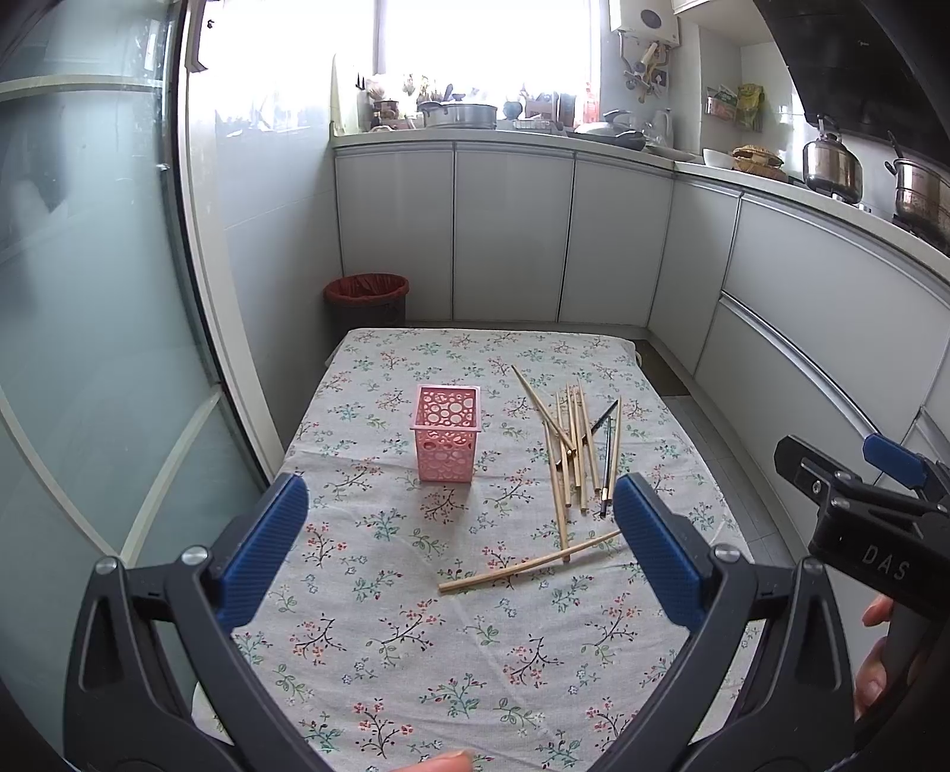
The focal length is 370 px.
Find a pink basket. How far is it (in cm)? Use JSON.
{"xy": [446, 427], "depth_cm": 38.5}
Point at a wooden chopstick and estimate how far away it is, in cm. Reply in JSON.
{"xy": [592, 543], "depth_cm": 35.1}
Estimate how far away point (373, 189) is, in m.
1.070
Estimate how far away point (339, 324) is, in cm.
104.2
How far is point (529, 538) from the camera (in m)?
0.374
